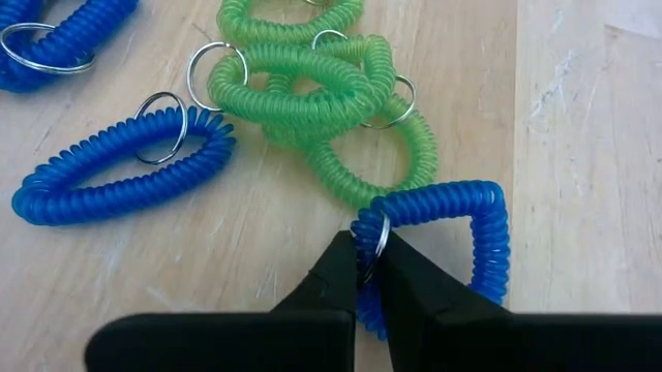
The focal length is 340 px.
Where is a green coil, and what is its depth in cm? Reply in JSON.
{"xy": [302, 119], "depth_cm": 9.7}
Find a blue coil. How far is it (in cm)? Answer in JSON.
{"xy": [52, 205], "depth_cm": 9.7}
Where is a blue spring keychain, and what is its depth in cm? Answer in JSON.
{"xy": [47, 58], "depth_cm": 11.0}
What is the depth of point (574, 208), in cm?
12.9
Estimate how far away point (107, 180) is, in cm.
10.8
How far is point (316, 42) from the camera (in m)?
0.126
